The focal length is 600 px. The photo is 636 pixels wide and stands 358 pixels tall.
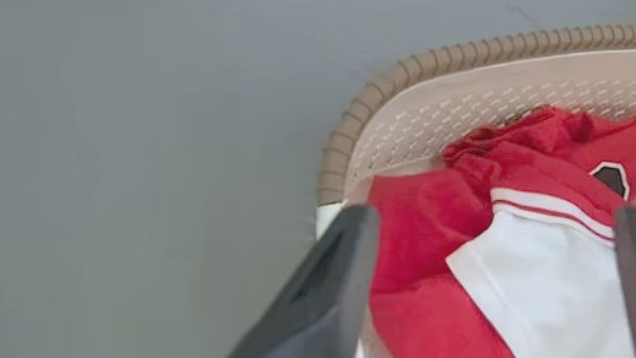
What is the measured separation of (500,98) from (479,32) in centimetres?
13.5

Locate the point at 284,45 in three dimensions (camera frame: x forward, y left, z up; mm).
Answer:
(391, 19, 83)

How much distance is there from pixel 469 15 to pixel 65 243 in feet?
0.95

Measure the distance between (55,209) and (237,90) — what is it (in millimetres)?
115

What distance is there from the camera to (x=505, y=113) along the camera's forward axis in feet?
1.07

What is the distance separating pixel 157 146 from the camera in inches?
14.41

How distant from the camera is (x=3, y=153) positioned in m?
0.35

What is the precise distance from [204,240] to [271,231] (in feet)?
0.12

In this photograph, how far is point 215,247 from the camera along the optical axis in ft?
1.19

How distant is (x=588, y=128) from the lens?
33.0 cm

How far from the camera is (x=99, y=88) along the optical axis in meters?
0.36

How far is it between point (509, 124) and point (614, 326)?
132 millimetres

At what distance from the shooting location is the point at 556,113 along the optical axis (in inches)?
12.85

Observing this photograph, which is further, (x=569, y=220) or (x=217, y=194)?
(x=217, y=194)

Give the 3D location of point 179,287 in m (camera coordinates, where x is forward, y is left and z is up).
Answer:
(0.355, 0.073, -0.060)

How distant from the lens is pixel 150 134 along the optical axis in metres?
0.37

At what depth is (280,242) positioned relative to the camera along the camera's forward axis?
0.37 metres

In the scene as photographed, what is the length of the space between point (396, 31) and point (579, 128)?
0.14 meters

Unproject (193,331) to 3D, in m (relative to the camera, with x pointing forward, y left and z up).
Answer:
(0.351, 0.066, -0.083)
